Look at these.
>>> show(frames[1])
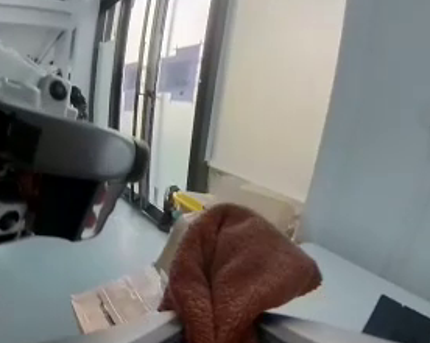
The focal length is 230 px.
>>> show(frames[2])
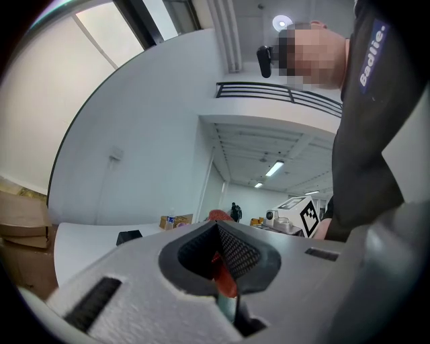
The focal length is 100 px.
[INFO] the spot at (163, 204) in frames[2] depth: 1.10m.
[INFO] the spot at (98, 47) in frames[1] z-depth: 2.88m.
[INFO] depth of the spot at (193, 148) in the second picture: 1.70m.
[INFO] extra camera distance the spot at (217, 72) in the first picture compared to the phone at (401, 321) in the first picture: 1.18m.
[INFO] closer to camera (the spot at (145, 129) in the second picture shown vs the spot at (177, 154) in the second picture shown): The spot at (145, 129) in the second picture shown.
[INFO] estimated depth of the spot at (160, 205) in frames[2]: 1.06m.
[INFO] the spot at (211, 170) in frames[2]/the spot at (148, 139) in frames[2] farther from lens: The spot at (211, 170) in frames[2].
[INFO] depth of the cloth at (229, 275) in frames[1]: 0.10m.
